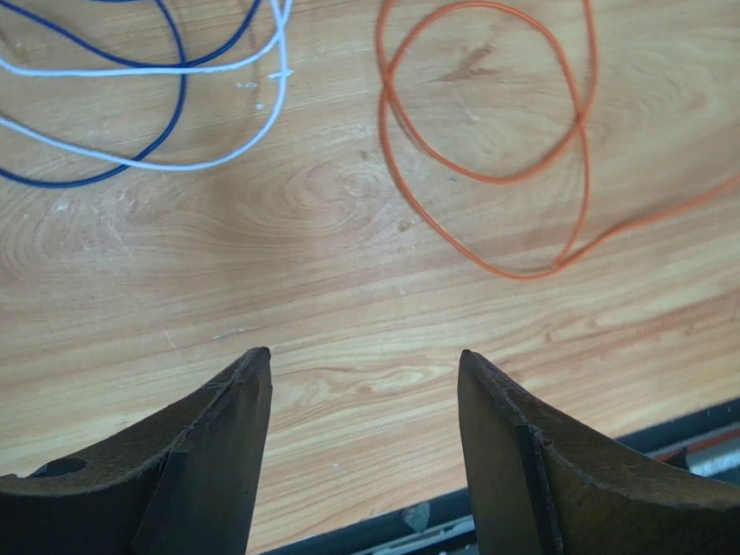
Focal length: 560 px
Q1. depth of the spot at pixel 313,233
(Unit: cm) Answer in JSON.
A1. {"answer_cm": 22.5}

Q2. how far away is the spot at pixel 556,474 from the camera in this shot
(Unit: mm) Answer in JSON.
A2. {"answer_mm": 74}

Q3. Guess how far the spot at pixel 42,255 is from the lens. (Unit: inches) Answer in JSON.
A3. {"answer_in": 7.9}

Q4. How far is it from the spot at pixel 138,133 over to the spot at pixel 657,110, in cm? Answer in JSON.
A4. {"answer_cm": 21.5}

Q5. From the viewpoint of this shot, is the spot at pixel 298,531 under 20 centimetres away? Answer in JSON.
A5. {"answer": false}

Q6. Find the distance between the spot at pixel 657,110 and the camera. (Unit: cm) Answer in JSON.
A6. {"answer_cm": 24.7}

